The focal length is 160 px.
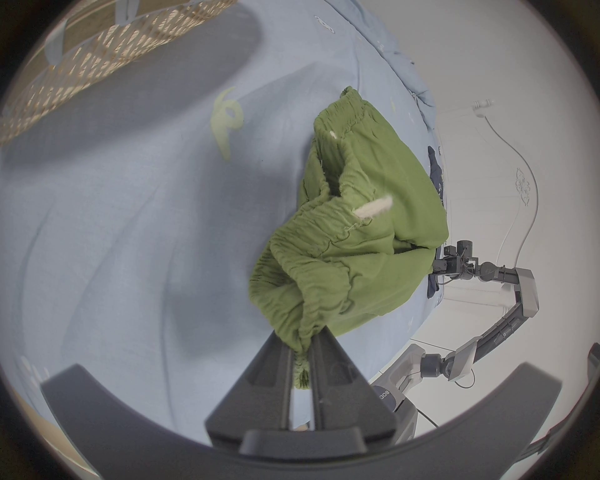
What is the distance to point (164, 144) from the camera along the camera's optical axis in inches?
2.54

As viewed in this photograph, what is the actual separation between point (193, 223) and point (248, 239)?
3.4 centimetres

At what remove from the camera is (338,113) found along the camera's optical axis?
0.130 metres

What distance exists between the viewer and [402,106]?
339mm

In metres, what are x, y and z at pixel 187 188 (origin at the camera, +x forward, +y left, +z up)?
(0.075, 0.061, 0.028)

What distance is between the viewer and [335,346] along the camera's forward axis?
0.064m

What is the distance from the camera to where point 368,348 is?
0.661 feet

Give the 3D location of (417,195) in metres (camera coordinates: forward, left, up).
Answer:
(0.158, -0.135, 0.051)

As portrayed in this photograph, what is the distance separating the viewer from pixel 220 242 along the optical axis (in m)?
0.088

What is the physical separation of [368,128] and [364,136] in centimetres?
1.9

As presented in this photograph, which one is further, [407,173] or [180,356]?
[407,173]

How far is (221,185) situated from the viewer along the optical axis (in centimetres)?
8.7

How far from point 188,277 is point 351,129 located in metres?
0.188

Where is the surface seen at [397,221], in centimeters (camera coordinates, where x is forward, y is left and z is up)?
(15.9, -10.6, 2.1)

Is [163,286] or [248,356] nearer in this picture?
[163,286]

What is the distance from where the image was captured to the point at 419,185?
0.547 feet

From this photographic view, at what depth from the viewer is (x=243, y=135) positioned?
0.304 feet

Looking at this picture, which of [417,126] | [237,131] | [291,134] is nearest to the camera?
[237,131]

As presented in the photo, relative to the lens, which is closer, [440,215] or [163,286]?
[163,286]

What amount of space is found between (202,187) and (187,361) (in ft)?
0.343

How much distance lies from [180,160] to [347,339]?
0.725ft

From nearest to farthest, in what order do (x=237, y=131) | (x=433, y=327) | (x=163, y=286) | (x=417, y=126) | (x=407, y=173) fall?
(x=163, y=286)
(x=237, y=131)
(x=407, y=173)
(x=417, y=126)
(x=433, y=327)

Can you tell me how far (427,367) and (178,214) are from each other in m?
0.692
